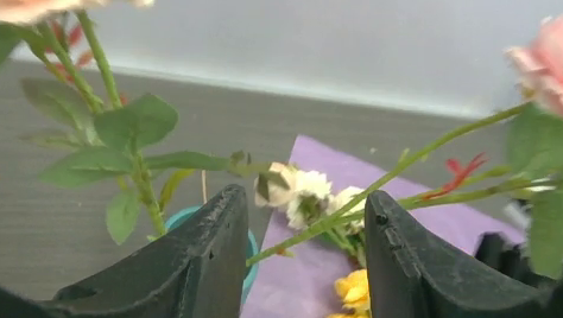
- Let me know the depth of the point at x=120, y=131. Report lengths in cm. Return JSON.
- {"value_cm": 22.5}
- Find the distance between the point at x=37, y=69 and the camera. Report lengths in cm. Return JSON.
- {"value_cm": 69.0}
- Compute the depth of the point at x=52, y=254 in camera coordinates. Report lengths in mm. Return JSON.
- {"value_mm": 534}
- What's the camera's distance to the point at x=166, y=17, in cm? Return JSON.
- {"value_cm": 71.1}
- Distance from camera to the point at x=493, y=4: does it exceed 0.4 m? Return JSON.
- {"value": true}
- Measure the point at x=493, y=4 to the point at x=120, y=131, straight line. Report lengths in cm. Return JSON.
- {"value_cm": 74.8}
